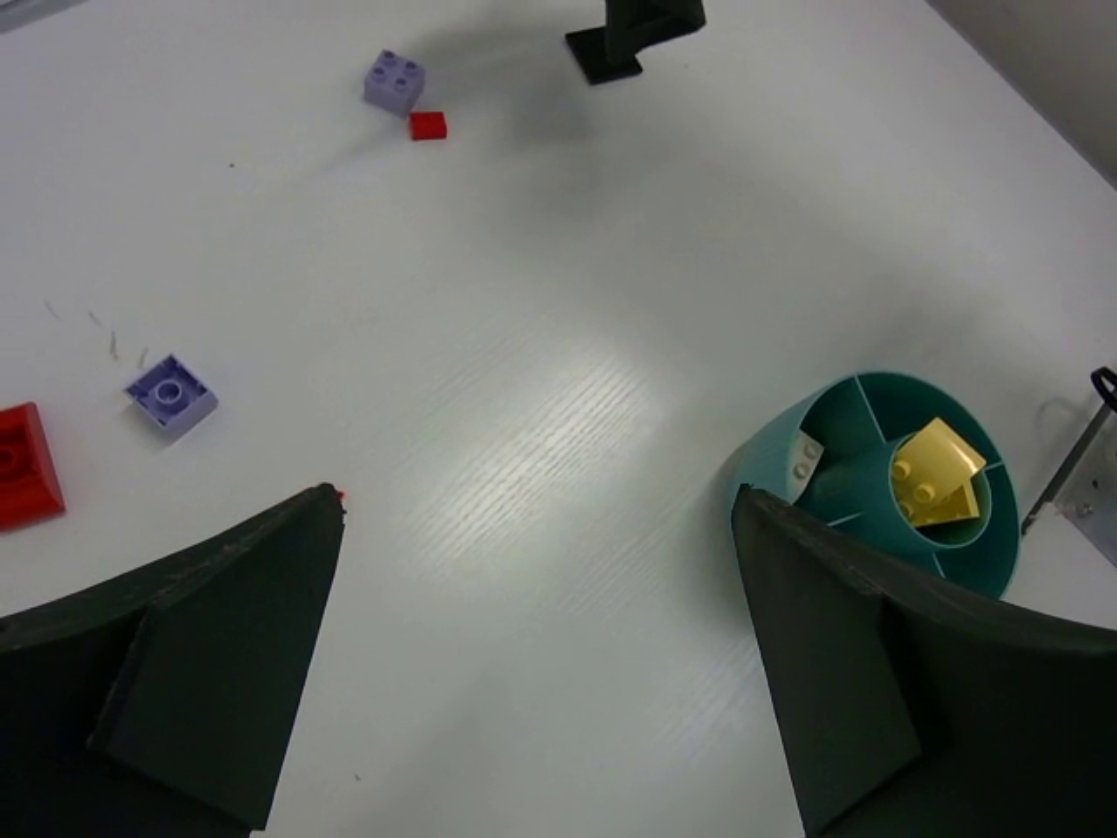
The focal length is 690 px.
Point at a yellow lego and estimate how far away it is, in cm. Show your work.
Position in the image: (936, 461)
Endpoints: (895, 497), (963, 440)
Apparent size = sqrt((963 - 895)^2 + (497 - 440)^2) = 89 px
Real size ≈ 4.3 cm
Distance from the camera = focal length * real size / apparent size = 690 * 4.3 / 89 = 33.3 cm
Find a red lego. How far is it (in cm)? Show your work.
Position in the image: (28, 480)
Endpoints: (32, 404), (32, 521)
Apparent size = 521 - 404 = 117 px
Real size ≈ 6.2 cm
Distance from the camera = focal length * real size / apparent size = 690 * 6.2 / 117 = 36.6 cm
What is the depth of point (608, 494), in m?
0.430
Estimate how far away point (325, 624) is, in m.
0.371
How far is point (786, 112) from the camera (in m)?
0.565
